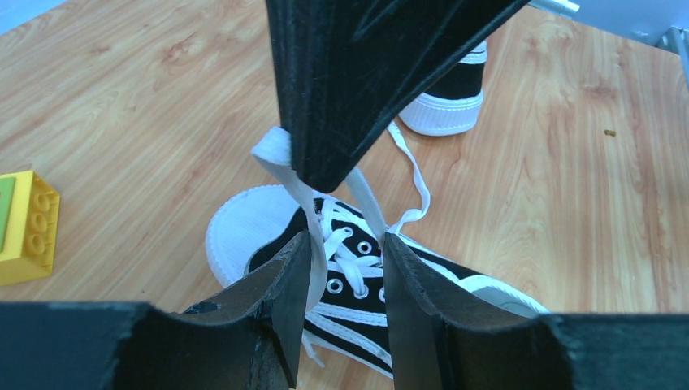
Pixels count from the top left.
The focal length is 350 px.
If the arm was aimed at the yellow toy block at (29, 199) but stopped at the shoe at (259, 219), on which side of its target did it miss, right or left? Right
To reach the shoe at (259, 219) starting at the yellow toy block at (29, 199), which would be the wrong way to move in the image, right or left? Left
